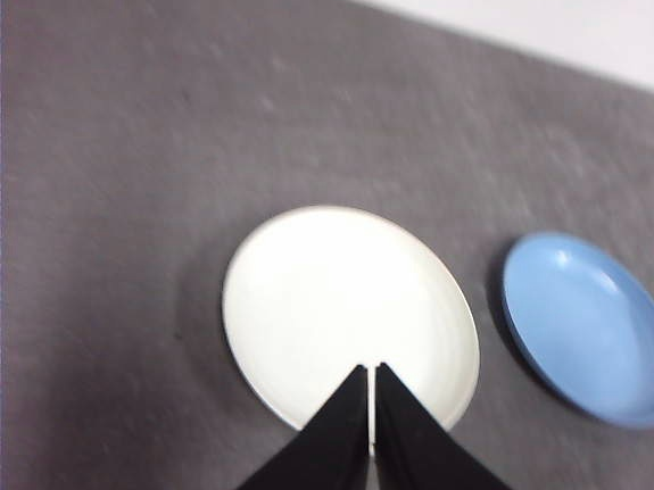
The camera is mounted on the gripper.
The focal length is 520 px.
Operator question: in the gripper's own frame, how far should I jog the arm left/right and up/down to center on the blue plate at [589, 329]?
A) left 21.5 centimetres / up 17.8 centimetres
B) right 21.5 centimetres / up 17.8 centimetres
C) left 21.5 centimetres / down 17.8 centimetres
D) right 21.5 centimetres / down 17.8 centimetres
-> D) right 21.5 centimetres / down 17.8 centimetres
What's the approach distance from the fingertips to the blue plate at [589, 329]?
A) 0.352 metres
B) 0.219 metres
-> A) 0.352 metres
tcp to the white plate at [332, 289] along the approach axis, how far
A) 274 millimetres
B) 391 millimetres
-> A) 274 millimetres
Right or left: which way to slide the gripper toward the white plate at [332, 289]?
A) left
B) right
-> A) left
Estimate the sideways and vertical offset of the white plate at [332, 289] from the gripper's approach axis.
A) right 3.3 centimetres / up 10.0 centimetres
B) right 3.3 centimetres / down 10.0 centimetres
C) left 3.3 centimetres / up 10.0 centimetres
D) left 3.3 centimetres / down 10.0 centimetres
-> D) left 3.3 centimetres / down 10.0 centimetres
